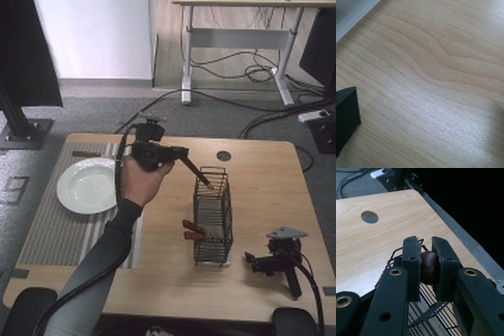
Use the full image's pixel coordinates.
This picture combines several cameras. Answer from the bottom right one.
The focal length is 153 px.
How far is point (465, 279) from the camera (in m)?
0.072
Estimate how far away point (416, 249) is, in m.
0.096
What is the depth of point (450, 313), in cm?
37.3
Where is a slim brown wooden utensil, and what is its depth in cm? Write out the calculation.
Pixel: (428, 267)
Edges: (429, 252), (429, 284)
Size in pixels = 284 - 252 = 32 px
Real size ≈ 2.1 cm
Depth = focal length × real size / size in pixels = 153 × 2.1 / 32 = 10.0 cm
